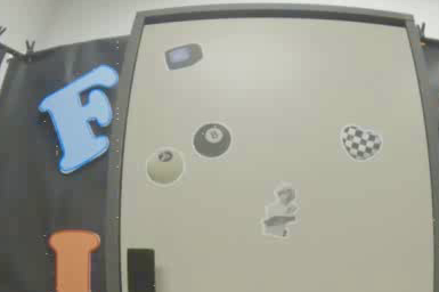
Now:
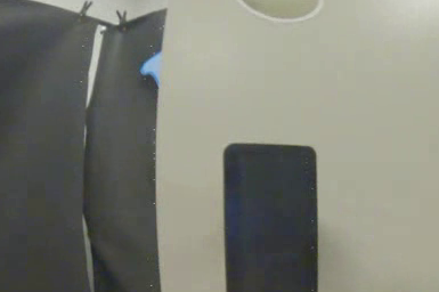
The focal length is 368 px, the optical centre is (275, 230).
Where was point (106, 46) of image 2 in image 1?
[10, 76]
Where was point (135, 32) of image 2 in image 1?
[39, 64]
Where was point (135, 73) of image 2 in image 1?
[33, 108]
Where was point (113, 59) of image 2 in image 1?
[14, 91]
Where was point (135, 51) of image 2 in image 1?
[36, 85]
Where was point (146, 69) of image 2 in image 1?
[44, 105]
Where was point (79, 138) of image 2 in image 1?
out of view
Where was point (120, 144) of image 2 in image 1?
[15, 179]
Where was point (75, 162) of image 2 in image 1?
out of view
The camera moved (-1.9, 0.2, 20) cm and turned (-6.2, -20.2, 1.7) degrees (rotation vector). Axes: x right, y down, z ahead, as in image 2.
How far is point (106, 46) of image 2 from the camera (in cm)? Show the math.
In image 1: (10, 76)
Lens distortion: too large to triangulate
Depth ~ 99.0 cm
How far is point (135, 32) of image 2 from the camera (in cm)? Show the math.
In image 1: (39, 64)
Lens distortion: too large to triangulate
Depth ~ 98.2 cm
